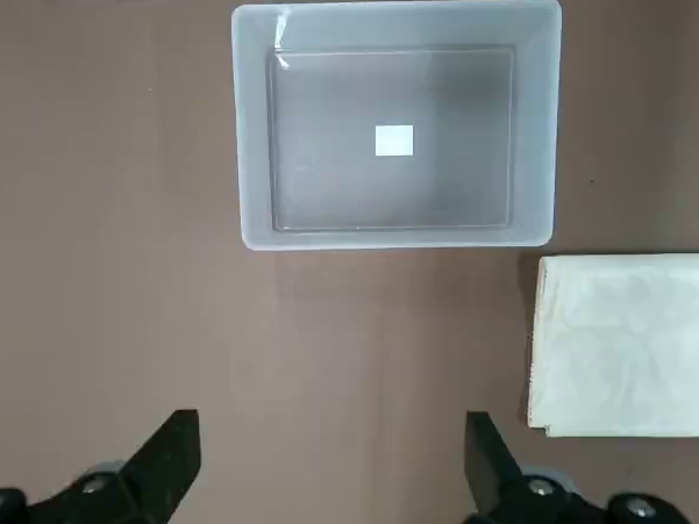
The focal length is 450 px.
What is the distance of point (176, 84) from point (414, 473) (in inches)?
23.19

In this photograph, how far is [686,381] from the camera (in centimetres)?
56.1

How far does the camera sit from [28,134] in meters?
0.57

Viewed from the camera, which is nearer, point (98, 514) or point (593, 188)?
point (98, 514)

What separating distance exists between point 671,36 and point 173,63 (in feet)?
1.95

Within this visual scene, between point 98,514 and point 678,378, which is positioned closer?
point 98,514

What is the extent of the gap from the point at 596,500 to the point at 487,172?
1.541 ft

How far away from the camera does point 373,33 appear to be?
1.635ft

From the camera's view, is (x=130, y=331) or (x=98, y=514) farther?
(x=130, y=331)

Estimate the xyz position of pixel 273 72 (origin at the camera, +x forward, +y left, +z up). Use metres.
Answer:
(0.551, 0.091, 0.229)

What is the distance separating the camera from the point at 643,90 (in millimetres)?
536

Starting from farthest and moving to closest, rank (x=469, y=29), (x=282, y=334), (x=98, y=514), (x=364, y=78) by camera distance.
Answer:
(x=282, y=334), (x=364, y=78), (x=469, y=29), (x=98, y=514)

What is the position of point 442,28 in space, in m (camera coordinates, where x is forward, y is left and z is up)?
(0.491, -0.101, 0.254)

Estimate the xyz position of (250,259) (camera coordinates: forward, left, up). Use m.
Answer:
(0.578, 0.126, 0.003)

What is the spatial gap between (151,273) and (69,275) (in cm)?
10.9

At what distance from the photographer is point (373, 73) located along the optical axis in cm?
54.8

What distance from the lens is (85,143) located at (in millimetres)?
568

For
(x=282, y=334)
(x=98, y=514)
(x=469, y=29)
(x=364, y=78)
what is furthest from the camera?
(x=282, y=334)

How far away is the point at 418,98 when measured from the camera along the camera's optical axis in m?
0.55

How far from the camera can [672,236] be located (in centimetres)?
55.5

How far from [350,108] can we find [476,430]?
19.28 inches

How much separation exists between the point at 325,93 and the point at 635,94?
0.38 m

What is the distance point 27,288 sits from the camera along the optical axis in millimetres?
593
